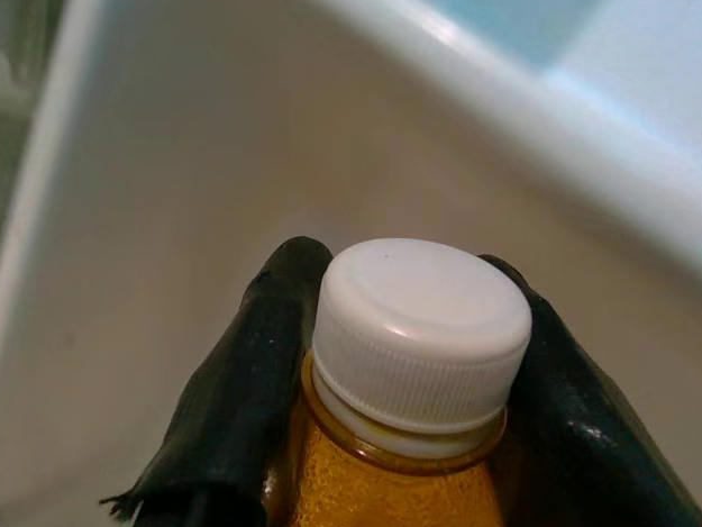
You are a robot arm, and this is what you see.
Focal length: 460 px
If I'm looking through this camera, how far away is the white-capped amber bottle at 412,363? Reply in plain English. The distance between the lens and the white-capped amber bottle at 412,363 is 5.4 centimetres.
Point 370,243 to the white-capped amber bottle at 412,363, how far? Reply in plain English. The distance from point 370,243 to the white-capped amber bottle at 412,363 is 2.4 centimetres.
How far into the scene is point 212,357, counting from the camera? Reply in plain English. Point 212,357 appears at a camera distance of 6.1 centimetres.
Please determine how far apart point 212,357 and point 328,470 are. Reply in plain English. Between point 212,357 and point 328,470, the distance is 2.1 centimetres.
the camera and point 446,481 more than 2.9 centimetres apart? True or false? true
